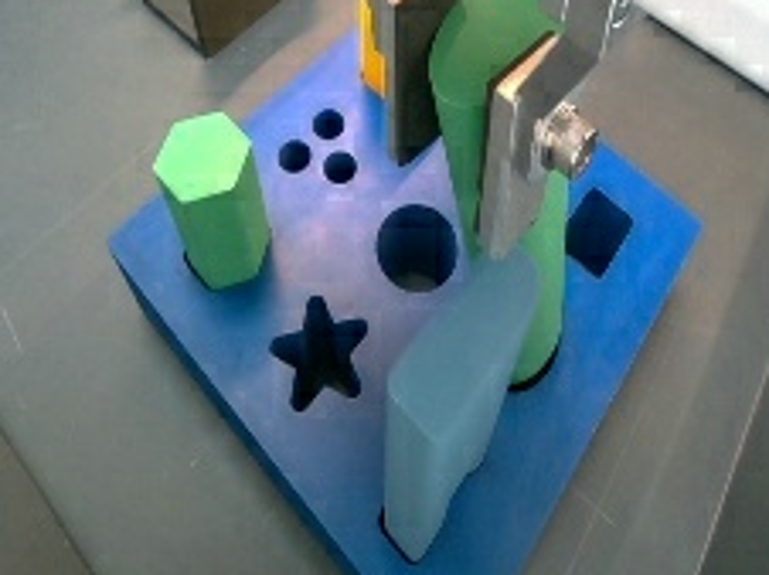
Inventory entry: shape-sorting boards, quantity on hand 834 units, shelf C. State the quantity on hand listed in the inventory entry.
834 units
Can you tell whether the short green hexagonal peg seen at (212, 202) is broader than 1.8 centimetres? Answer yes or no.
yes
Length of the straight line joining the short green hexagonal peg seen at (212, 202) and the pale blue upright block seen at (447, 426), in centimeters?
13.4
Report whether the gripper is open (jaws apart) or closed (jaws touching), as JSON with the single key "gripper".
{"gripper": "open"}
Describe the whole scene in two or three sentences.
A blue board with variously shaped holes lies on a grey surface, with green and pale blue pieces standing in some of its holes. A star-shaped hole, a square-like hole and several round holes are empty. Gripper jaws reach in from the top, close to a tall green piece.
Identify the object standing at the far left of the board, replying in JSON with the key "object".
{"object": "green hexagonal peg"}
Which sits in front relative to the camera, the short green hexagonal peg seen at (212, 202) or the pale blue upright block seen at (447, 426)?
pale blue upright block
